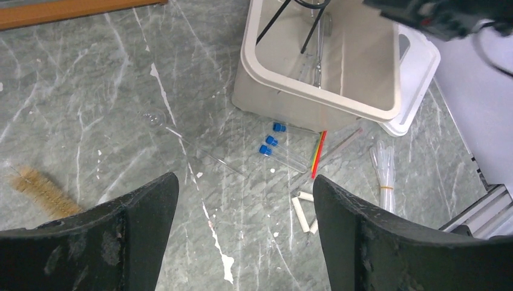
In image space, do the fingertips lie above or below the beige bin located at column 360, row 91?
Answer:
The fingertips appear below the beige bin located at column 360, row 91 in the shot.
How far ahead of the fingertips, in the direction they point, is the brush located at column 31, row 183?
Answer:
63 mm in the pointing direction.
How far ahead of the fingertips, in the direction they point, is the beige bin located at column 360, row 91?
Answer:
230 mm in the pointing direction.
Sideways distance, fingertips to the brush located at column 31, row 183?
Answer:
For the brush located at column 31, row 183: 238 mm left.
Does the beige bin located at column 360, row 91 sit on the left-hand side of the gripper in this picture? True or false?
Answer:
False.
